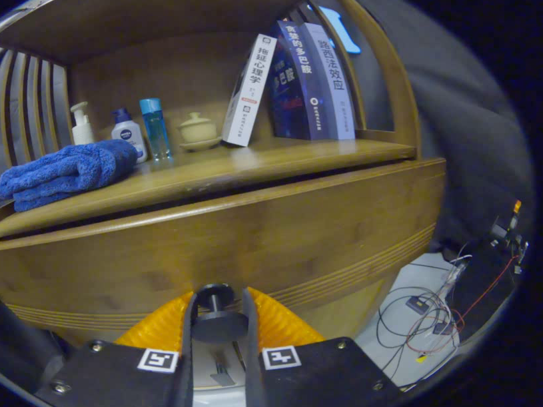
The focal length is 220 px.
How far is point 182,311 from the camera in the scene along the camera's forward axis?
0.348 feet

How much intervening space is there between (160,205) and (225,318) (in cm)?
10.0

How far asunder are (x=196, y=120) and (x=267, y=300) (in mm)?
353

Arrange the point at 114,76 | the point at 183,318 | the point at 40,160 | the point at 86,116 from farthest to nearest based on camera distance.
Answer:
1. the point at 114,76
2. the point at 86,116
3. the point at 40,160
4. the point at 183,318

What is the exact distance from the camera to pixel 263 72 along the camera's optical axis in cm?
29.5

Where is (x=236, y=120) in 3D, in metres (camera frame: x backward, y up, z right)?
(-0.313, 0.147, -0.049)

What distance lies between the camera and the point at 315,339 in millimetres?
82

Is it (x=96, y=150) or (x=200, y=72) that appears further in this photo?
(x=200, y=72)

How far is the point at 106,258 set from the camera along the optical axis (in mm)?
113

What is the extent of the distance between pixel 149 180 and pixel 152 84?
382 millimetres

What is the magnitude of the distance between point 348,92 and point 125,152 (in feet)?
1.13

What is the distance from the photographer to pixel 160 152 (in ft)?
1.20

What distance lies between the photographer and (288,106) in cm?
36.0

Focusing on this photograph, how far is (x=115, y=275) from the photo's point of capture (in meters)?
0.12

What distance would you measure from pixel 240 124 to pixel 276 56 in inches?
7.15

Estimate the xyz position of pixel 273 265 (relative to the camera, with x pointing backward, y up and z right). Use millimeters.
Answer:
(-163, -54, 3)

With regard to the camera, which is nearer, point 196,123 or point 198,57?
point 196,123

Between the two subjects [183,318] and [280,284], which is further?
[280,284]

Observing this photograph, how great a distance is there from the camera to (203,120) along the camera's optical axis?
34.8 centimetres

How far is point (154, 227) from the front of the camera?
12.3 centimetres

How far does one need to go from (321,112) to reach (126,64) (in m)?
0.45

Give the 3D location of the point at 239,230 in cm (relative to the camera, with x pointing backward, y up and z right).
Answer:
(-14.4, -2.1, -2.1)

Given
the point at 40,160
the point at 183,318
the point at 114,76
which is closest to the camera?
the point at 183,318
